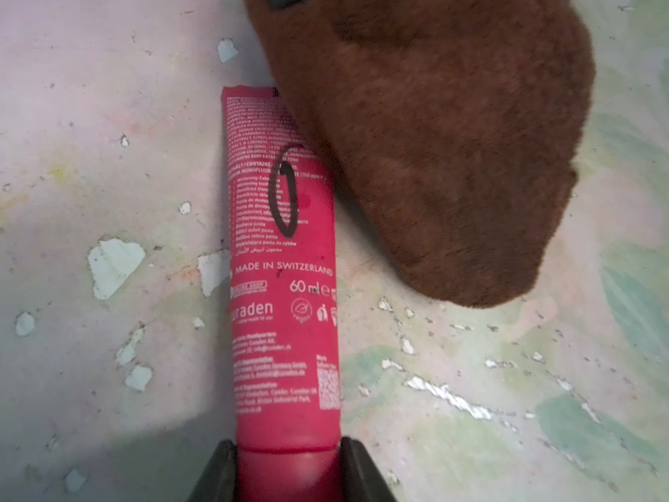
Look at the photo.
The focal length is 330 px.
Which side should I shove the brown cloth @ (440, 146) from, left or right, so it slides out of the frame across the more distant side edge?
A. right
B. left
A.
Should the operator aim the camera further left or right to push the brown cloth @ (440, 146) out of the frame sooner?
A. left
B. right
A.
